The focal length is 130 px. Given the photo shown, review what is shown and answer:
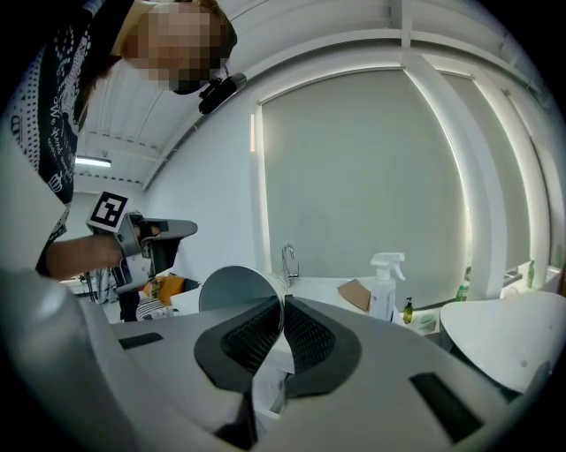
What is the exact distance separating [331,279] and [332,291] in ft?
0.291

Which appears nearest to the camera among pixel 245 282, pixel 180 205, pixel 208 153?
pixel 245 282

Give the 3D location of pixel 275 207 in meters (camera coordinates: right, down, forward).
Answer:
(-0.064, -0.200, 1.035)

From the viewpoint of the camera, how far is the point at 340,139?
0.803 meters

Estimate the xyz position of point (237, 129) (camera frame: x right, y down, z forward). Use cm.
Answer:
(-42.7, -95.5, 101.8)

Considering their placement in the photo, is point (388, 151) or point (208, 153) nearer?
point (388, 151)

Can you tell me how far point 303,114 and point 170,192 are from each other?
2.071m

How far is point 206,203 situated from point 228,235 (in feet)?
1.466

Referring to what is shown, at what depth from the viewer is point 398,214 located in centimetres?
67.9

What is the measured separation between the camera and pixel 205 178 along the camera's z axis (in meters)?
1.187

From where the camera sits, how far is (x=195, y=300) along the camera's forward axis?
1.916 ft

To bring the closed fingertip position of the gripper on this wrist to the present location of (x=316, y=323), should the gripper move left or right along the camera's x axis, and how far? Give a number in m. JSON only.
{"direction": "right", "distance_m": 0.026}

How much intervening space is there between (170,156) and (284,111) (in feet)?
7.035

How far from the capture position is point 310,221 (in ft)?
3.008

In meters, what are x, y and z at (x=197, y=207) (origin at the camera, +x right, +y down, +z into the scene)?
(-0.893, -0.265, 1.236)

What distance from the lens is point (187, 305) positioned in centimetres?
52.2

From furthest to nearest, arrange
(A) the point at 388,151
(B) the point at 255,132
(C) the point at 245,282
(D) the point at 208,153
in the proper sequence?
(D) the point at 208,153, (B) the point at 255,132, (A) the point at 388,151, (C) the point at 245,282

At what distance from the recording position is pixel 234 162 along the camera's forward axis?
1.010 m

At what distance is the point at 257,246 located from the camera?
957mm

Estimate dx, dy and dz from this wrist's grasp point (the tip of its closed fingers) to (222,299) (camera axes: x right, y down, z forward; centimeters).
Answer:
(-5.3, 1.4, 1.1)

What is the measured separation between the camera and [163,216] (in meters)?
1.752

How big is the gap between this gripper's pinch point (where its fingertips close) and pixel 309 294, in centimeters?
61.3

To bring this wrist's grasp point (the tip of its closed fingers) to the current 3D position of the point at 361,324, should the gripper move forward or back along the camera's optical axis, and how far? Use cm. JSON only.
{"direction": "back", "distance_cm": 4.6}

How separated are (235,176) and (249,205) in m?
0.306

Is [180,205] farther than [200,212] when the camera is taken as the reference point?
Yes

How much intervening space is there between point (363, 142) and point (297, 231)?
798 millimetres

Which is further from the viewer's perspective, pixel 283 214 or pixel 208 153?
pixel 208 153
